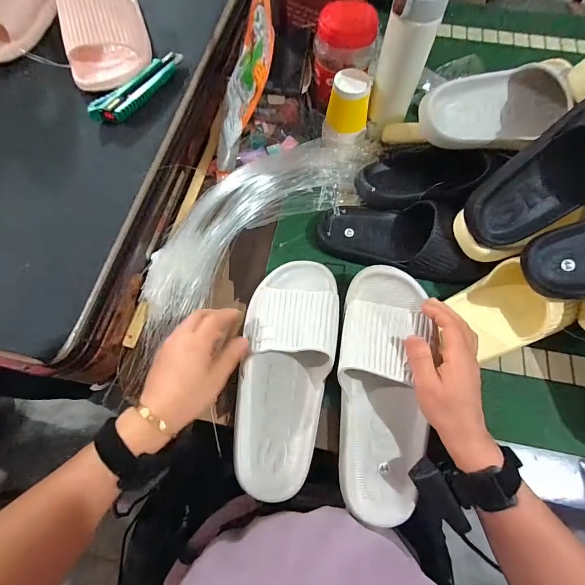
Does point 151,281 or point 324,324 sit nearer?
point 324,324

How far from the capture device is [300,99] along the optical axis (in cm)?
57.9

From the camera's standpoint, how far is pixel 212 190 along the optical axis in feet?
1.70

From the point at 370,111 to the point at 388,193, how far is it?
0.15 m

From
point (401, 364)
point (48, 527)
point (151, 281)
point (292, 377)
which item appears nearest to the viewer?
point (48, 527)

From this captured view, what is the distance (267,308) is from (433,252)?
0.762 ft

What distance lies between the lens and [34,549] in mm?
260

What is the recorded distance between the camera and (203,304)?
0.46m

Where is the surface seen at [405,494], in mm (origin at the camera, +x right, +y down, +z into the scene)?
(123, 221, 371)

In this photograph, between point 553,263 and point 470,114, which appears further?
point 470,114

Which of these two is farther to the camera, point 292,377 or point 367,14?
point 367,14

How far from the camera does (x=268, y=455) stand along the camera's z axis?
0.39 metres

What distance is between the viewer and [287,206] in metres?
0.52

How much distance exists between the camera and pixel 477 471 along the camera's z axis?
0.33 meters

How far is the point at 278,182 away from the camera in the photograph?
0.53 meters

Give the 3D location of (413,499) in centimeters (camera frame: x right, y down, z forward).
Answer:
(13.1, 22.4, 36.7)

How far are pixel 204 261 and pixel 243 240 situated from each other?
0.07 metres

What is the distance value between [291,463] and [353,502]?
3.08 inches

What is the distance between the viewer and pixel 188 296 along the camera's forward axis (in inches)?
18.18

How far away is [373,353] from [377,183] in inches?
10.71

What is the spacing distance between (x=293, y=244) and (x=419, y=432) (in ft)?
0.97

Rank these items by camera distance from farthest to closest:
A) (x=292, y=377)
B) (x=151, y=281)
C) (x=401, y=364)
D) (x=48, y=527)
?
(x=151, y=281), (x=292, y=377), (x=401, y=364), (x=48, y=527)

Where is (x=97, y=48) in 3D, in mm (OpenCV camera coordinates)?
(-267, -335, 466)
